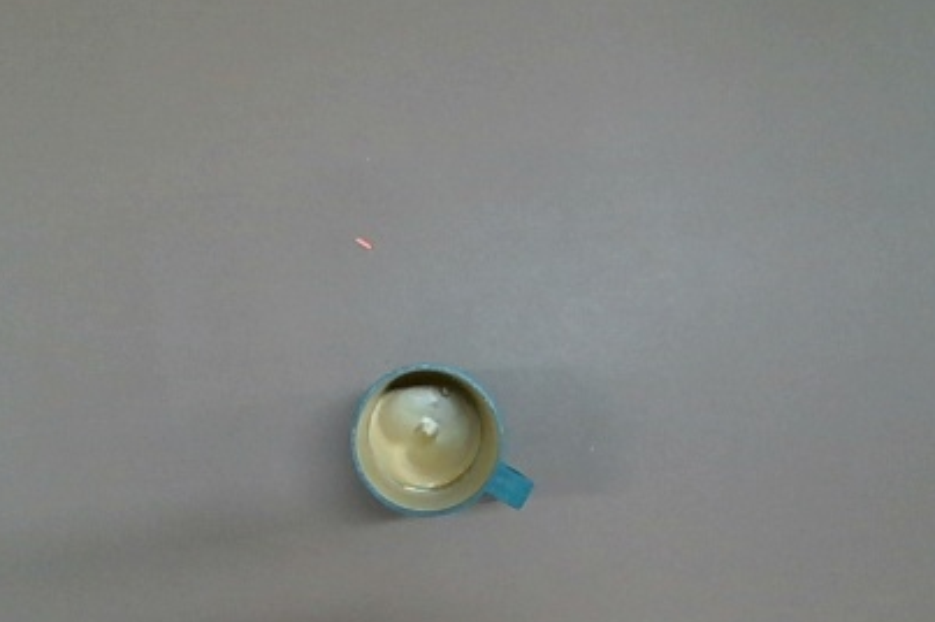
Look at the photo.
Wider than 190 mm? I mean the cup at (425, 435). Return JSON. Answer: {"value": false}
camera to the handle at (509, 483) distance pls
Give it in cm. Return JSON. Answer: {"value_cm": 56.5}
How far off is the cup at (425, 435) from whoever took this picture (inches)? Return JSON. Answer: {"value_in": 22.7}
